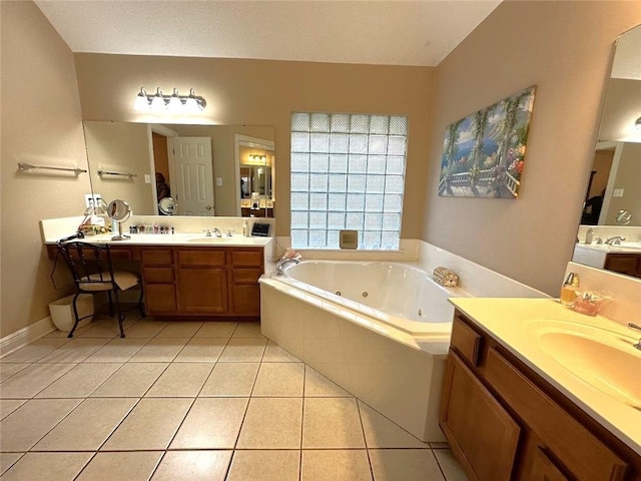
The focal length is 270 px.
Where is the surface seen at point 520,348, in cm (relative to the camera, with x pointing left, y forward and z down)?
(-62, 83, 33)

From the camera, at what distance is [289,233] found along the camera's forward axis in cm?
292

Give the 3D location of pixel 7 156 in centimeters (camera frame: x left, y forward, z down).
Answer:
(229, 197, -61)

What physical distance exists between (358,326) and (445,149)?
1.73 m

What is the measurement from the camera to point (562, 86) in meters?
1.31

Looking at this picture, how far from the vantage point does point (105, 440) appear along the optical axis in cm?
137

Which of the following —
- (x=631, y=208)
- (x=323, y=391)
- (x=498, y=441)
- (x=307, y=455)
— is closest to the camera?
(x=498, y=441)

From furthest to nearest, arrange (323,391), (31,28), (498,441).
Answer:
(31,28)
(323,391)
(498,441)

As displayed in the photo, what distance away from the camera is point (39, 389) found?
1.68 metres

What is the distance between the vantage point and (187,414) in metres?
1.53

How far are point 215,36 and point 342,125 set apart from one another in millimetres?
1344

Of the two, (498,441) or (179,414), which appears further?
(179,414)

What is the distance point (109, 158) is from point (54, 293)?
1.34m

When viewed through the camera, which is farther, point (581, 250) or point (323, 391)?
point (323, 391)

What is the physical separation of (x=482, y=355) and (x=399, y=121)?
2.39 meters

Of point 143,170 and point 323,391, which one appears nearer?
point 323,391

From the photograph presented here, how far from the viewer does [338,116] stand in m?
2.73

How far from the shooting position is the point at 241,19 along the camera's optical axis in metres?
2.21

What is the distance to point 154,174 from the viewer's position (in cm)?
275

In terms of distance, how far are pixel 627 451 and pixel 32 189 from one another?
3.44 meters

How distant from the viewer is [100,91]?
2586mm

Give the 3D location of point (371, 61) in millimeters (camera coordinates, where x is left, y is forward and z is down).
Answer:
(-476, 2535, -1684)

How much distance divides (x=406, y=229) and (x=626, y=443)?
2451mm
